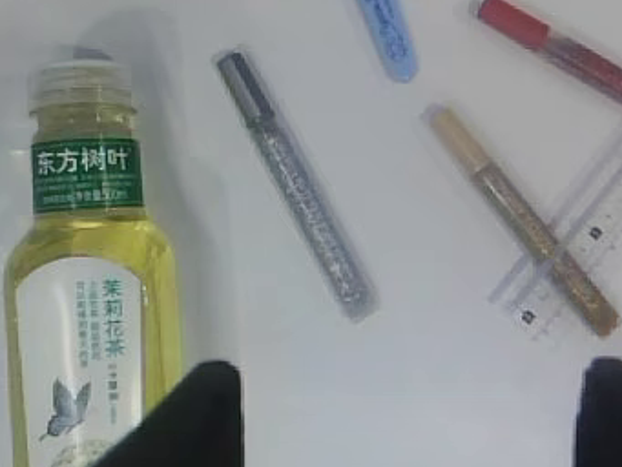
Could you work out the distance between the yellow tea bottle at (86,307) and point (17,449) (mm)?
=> 59 millimetres
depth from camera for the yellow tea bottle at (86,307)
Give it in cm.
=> That's 34.1 centimetres.
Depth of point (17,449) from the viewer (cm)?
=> It's about 35.1 centimetres away.
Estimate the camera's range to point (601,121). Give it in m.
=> Somewhere near 0.414 metres.
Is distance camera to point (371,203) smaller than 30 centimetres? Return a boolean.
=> false
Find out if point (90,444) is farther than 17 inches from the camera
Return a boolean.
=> false
